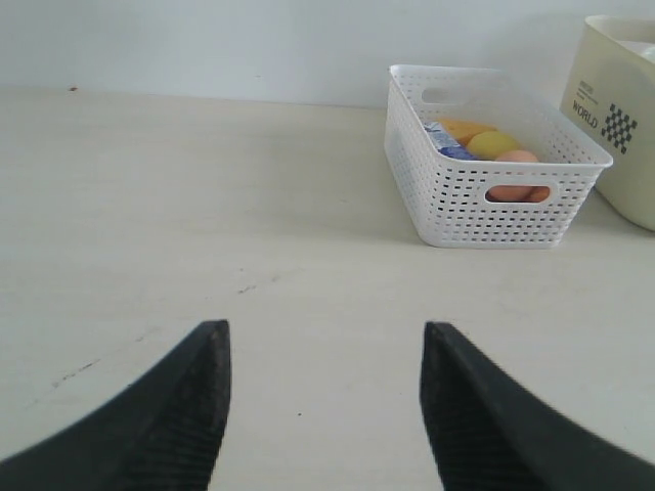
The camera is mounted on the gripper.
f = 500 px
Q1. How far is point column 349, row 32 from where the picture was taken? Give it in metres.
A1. 0.611

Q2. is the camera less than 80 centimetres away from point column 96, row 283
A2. yep

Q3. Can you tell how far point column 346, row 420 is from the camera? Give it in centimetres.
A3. 29.3

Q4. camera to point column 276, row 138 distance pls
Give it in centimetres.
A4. 57.6

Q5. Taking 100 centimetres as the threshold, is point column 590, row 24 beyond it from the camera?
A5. nope

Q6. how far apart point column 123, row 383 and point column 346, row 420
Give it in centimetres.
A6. 13.4

